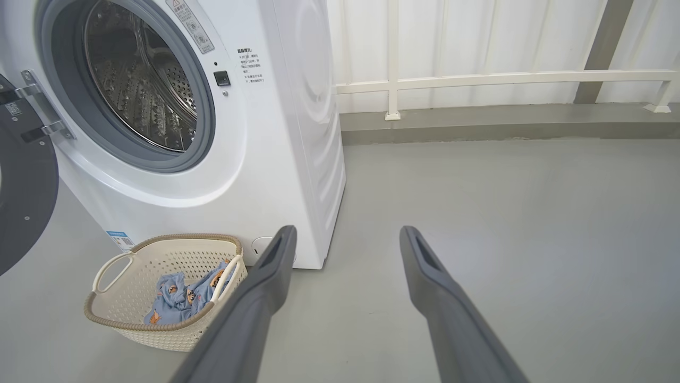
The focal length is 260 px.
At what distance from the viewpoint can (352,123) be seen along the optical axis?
4.093ft

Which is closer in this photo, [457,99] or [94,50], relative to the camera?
[94,50]

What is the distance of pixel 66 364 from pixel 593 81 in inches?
75.60

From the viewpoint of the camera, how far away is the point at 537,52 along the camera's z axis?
1005 millimetres

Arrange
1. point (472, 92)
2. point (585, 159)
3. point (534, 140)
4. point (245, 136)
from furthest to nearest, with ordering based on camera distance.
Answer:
point (472, 92)
point (534, 140)
point (585, 159)
point (245, 136)

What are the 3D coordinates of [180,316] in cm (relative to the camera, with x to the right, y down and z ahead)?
(-31.6, 24.8, 52.0)

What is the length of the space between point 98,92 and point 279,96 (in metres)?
0.424

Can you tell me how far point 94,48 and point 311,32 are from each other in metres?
0.425

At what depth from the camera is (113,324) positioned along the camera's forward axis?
427mm

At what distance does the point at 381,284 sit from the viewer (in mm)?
598

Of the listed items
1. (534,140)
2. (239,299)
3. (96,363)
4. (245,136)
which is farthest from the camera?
(534,140)

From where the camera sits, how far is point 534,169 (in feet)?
2.925

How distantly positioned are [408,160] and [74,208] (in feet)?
4.592

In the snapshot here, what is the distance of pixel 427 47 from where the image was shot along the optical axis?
1094 mm

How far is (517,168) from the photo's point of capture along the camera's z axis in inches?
35.88

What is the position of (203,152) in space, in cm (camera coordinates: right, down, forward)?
(-25.7, -7.5, 49.8)

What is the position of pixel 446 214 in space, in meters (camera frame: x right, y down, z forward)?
(0.311, 0.066, 0.762)

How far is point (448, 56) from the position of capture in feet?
3.608

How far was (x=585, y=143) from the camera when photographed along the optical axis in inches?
38.81

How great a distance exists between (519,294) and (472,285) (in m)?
0.091

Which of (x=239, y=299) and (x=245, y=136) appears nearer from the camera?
(x=239, y=299)

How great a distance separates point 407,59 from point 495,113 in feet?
1.510

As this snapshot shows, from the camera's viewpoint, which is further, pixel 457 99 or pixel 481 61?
pixel 457 99
